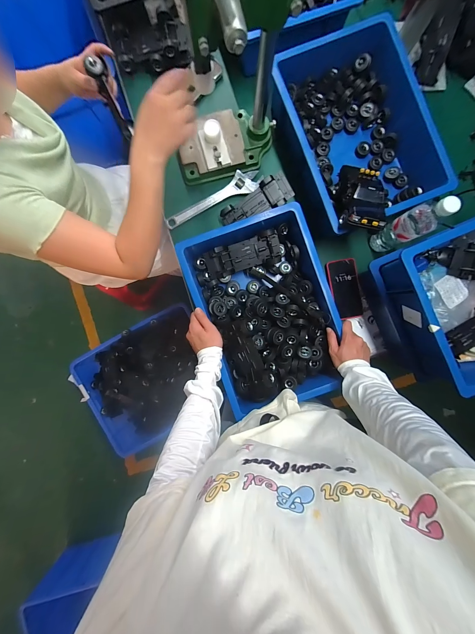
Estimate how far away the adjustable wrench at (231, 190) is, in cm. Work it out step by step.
Edge pixels: (166, 221), (252, 180)
Actual span across the view: about 26.5 cm
Span in pixels = sqrt((252 - 166)^2 + (221 - 180)^2) = 95 px
Focal length: about 240 px
Distance from the camera = focal length * actual span / span in pixels = 240 * 26.5 / 95 = 66.9 cm
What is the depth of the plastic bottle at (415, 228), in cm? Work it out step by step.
Edge pixels: (369, 247), (461, 201)
Actual span across the view: about 23.8 cm
Span in pixels = sqrt((461 - 369)^2 + (247 - 201)^2) = 103 px
Distance from the camera = focal length * actual span / span in pixels = 240 * 23.8 / 103 = 55.5 cm
